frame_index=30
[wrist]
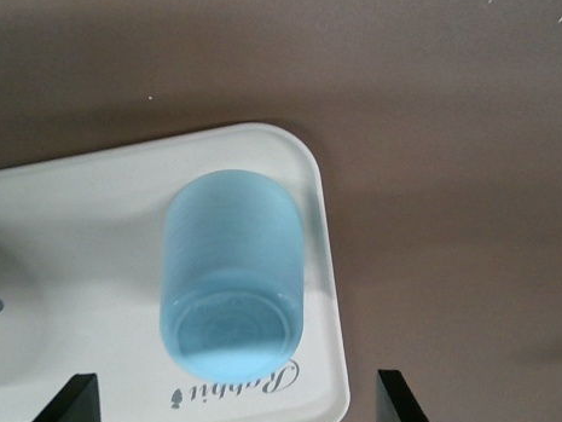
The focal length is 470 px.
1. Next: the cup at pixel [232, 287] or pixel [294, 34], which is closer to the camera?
The cup at pixel [232, 287]
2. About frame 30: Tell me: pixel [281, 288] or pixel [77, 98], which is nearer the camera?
Pixel [281, 288]
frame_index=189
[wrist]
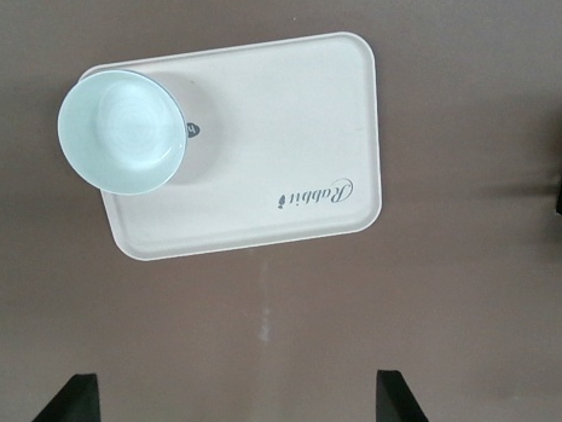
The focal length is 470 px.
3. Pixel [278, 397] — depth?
~0.643 meters
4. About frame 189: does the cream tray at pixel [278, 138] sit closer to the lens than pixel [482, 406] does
Yes
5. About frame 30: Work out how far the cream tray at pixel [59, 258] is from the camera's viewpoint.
~0.253 meters
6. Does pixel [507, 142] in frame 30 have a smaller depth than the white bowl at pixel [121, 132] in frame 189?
Yes
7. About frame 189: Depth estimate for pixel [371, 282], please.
~0.584 meters
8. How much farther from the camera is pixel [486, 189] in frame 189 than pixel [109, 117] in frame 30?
0.322 meters
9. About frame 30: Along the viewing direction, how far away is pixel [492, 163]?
~0.256 meters
